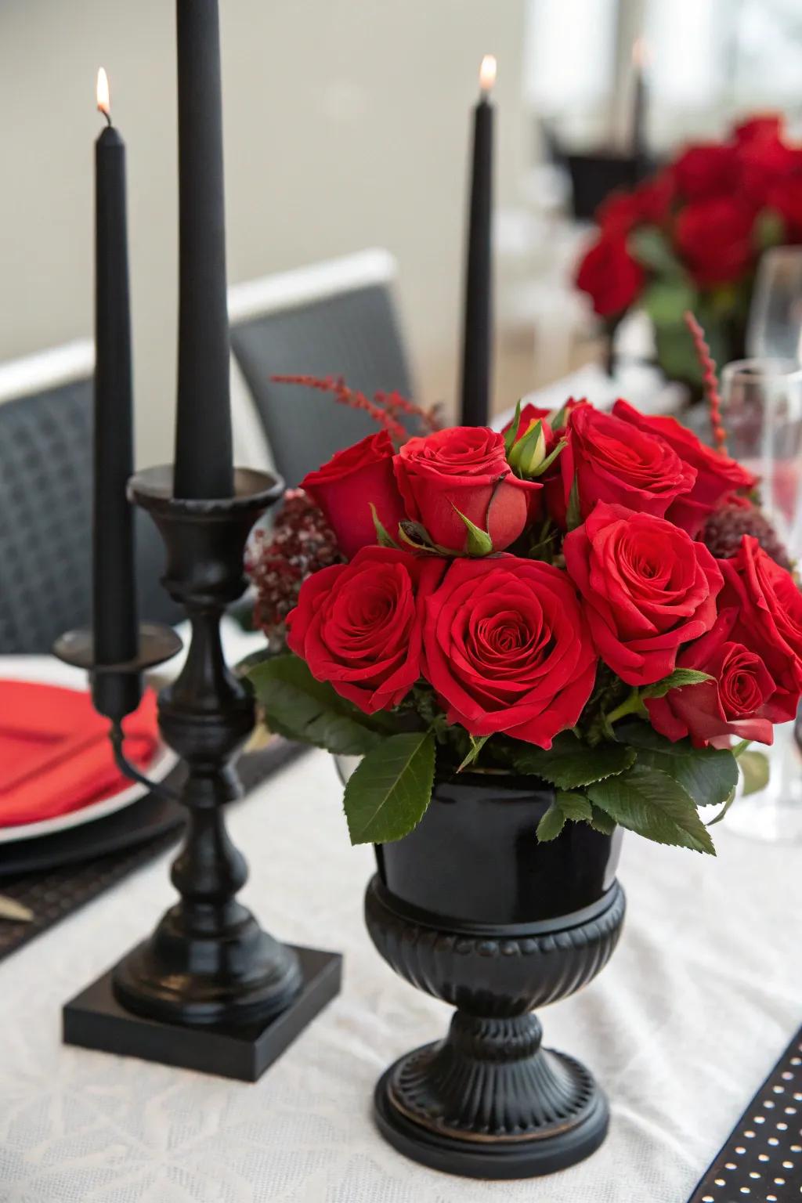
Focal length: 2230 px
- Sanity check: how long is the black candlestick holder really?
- 232 millimeters
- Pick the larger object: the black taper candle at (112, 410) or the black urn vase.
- the black taper candle
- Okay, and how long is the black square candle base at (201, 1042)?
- 107 millimeters
